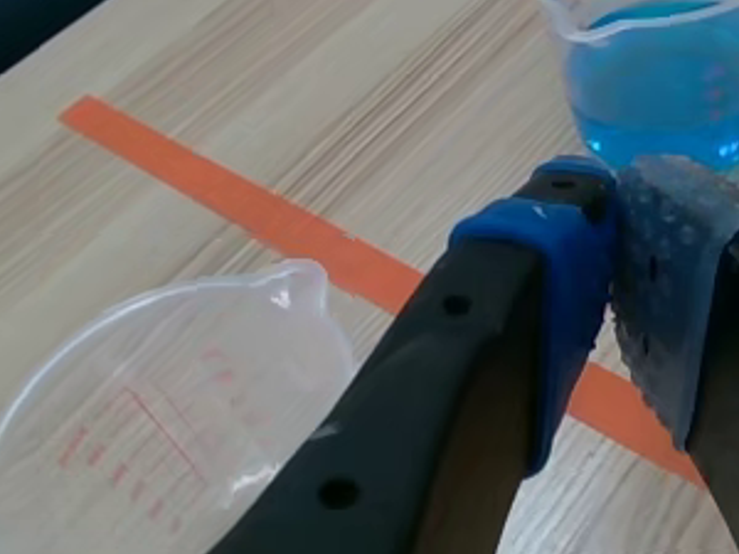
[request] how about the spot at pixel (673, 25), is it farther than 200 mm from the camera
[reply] yes
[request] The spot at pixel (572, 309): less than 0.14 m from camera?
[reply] yes
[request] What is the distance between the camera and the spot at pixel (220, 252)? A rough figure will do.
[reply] I'd estimate 40 cm.
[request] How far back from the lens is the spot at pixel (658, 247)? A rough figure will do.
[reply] Its depth is about 10 cm.
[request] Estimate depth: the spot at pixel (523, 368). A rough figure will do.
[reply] Somewhere near 9 cm.
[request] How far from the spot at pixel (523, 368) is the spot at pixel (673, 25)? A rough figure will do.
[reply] Roughly 23 cm in a straight line.
